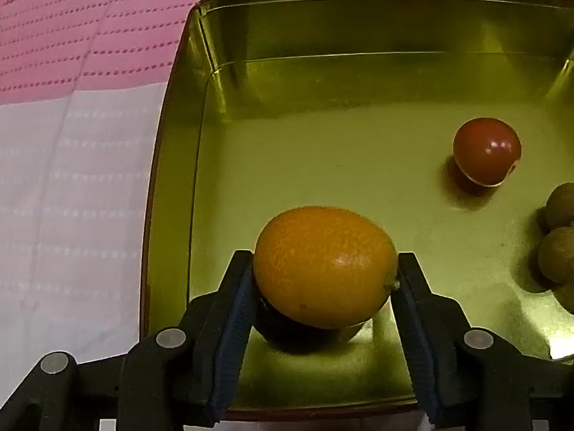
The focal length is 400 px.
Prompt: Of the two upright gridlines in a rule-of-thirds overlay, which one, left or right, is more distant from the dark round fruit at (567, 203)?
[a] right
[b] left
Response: [b]

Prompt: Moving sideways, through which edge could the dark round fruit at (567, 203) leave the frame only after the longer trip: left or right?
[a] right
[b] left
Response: [b]

